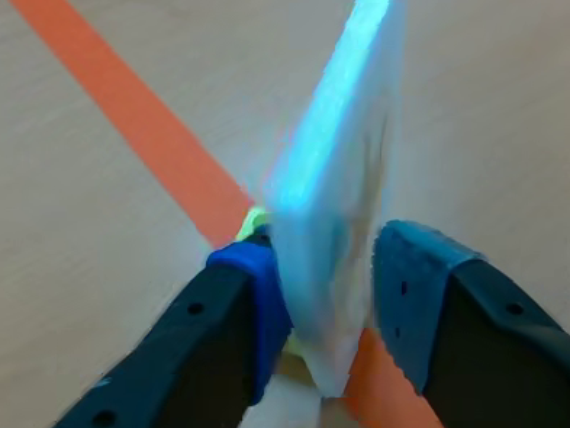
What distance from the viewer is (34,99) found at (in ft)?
0.69

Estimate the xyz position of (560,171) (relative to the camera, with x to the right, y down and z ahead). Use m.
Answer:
(0.090, -0.014, 0.185)

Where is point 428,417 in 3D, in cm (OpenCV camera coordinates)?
(3.6, 5.0, 13.9)

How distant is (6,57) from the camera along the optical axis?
8.89 inches

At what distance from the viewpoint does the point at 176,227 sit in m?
0.18

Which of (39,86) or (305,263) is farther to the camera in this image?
(39,86)

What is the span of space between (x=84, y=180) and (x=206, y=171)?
0.04m

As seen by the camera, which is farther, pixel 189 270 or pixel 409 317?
pixel 189 270

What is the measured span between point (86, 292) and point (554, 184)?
149 millimetres

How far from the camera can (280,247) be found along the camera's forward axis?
7.8 centimetres

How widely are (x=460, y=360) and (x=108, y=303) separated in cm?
10.3

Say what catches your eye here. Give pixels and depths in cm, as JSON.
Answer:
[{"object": "card", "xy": [341, 154], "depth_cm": 8.5}]

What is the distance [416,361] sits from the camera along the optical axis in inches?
4.34

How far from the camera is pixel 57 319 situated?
0.518ft

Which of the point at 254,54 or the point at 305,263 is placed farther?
the point at 254,54

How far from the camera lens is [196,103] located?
0.680ft

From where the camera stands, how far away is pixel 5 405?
0.14 meters

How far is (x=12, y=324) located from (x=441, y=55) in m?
0.18
